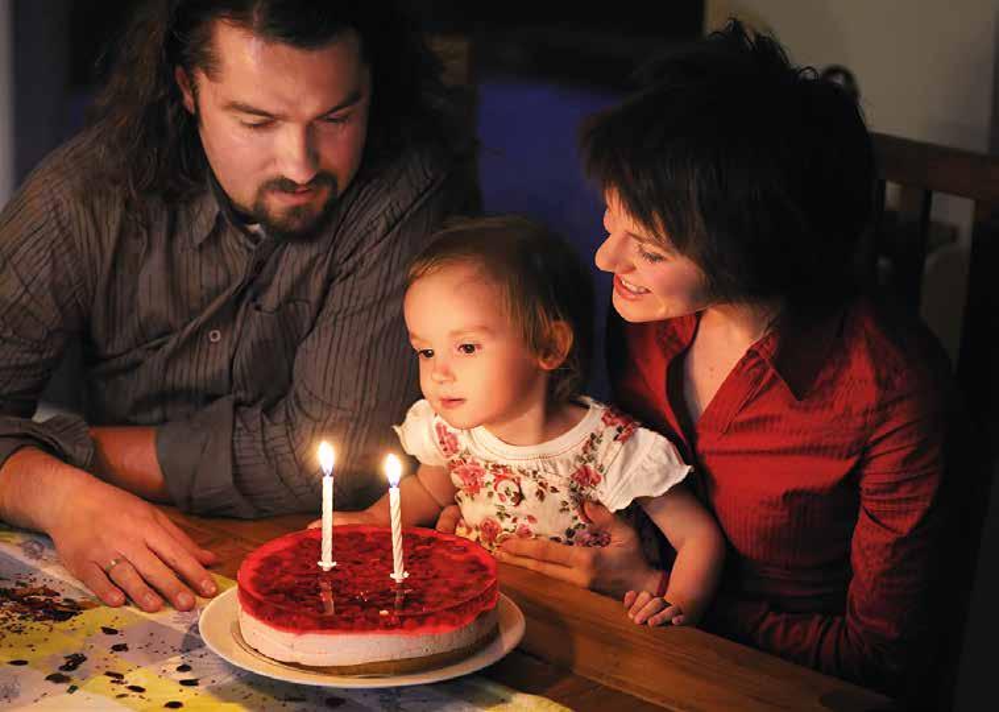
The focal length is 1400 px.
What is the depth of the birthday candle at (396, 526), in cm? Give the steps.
Opposite edges: (393, 453), (398, 583)
True size ~ 13.4 cm
Size in the image = sqrt((398 - 393)**2 + (583 - 453)**2) = 130 px
Distance = focal length * true size / size in the image = 1400 * 13.4 / 130 = 144.3 cm
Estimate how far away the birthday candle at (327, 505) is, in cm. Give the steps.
Opposite edges: (325, 440), (327, 571)
True size ~ 13.9 cm
Size in the image = sqrt((327 - 325)**2 + (571 - 440)**2) = 131 px
Distance = focal length * true size / size in the image = 1400 * 13.9 / 131 = 148.5 cm
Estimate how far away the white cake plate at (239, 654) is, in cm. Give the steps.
Opposite edges: (197, 630), (524, 636)
True size ~ 32.9 cm
Size in the image = sqrt((524 - 197)**2 + (636 - 630)**2) = 327 px
Distance = focal length * true size / size in the image = 1400 * 32.9 / 327 = 140.9 cm
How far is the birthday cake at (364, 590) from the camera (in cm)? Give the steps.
Opposite edges: (236, 595), (499, 595)
True size ~ 26.5 cm
Size in the image = 499 - 236 = 263 px
Distance = focal length * true size / size in the image = 1400 * 26.5 / 263 = 141.1 cm
